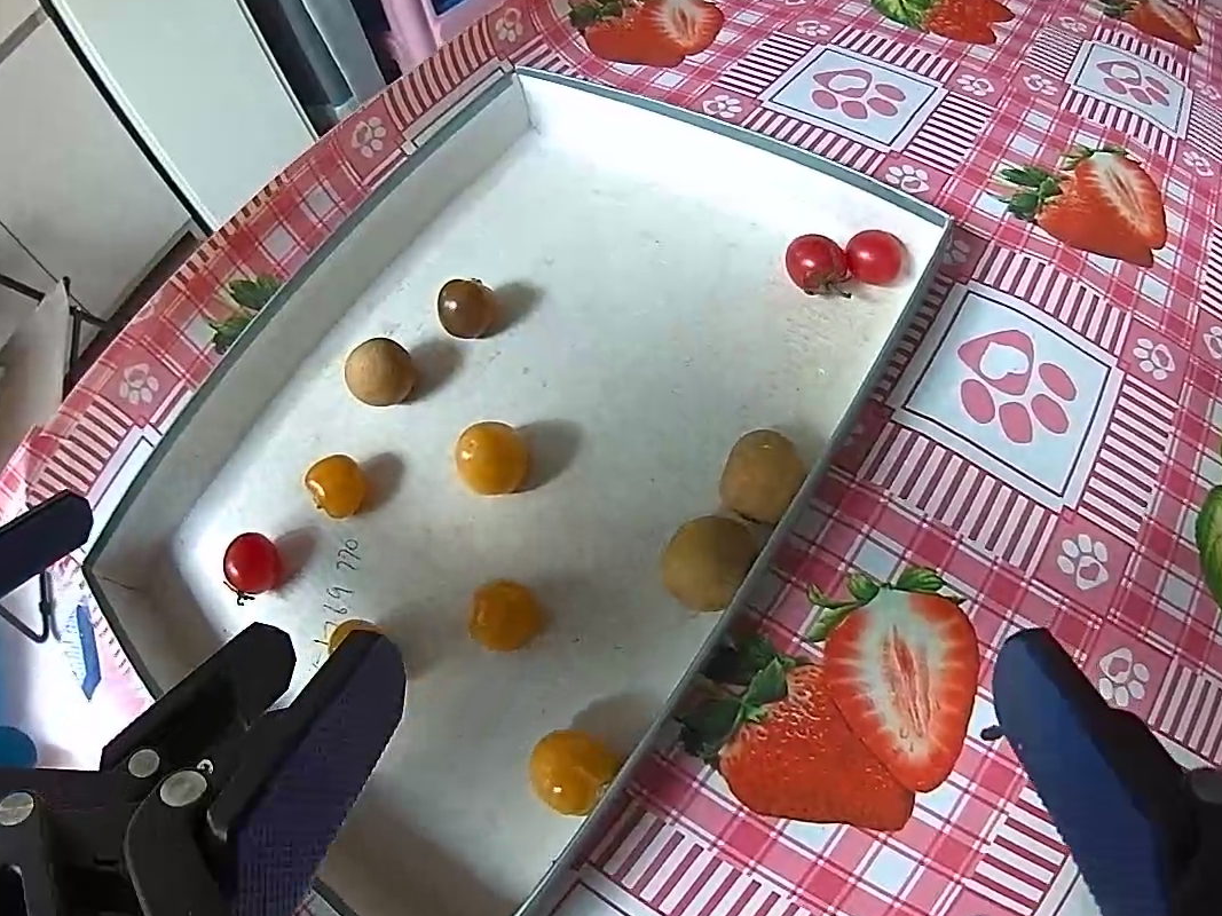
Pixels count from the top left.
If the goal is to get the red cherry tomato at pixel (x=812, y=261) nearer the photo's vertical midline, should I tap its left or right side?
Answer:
Right.
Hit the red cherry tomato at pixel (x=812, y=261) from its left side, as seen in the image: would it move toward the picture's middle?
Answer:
No.
